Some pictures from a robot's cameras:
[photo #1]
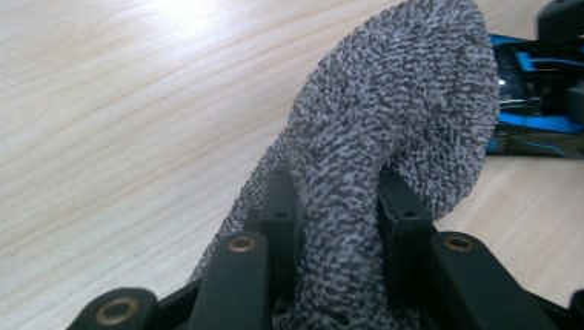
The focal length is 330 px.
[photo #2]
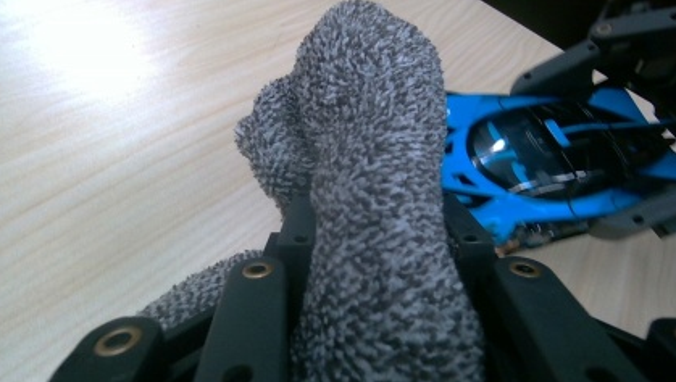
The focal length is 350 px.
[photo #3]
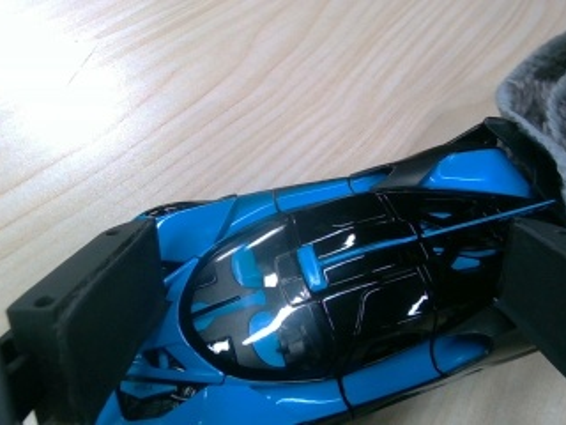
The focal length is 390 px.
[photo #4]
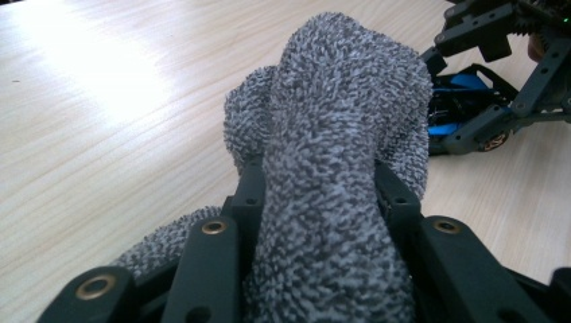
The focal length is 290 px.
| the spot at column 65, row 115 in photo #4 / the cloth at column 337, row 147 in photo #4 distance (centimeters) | 21.4 |
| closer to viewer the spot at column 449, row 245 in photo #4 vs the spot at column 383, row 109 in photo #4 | spot at column 449, row 245 in photo #4 |
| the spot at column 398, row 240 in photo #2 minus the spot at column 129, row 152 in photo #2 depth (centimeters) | -12.4 |
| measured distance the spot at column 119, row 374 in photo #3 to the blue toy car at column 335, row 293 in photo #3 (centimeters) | 4.9 |
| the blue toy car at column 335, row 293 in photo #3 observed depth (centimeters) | 9.2 |
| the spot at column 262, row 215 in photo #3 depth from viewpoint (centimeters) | 11.0 |
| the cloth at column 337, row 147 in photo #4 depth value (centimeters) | 7.3 |
